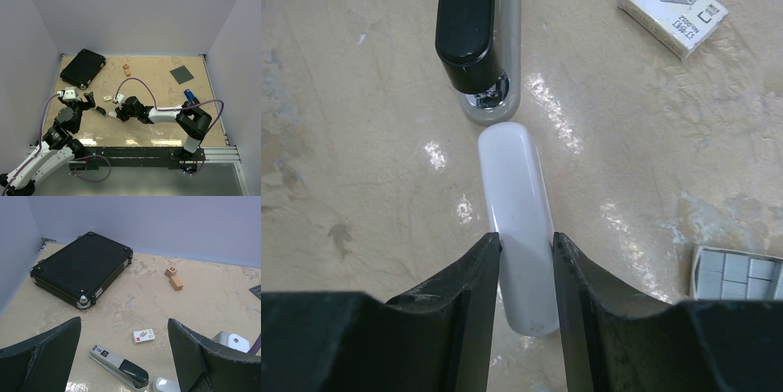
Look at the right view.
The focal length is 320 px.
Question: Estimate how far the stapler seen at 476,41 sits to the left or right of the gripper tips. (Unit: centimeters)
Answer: 2.1 cm left

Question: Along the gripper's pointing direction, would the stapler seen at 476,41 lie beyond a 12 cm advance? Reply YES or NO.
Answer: NO

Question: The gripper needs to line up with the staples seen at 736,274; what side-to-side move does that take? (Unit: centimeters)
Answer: 11.2 cm right

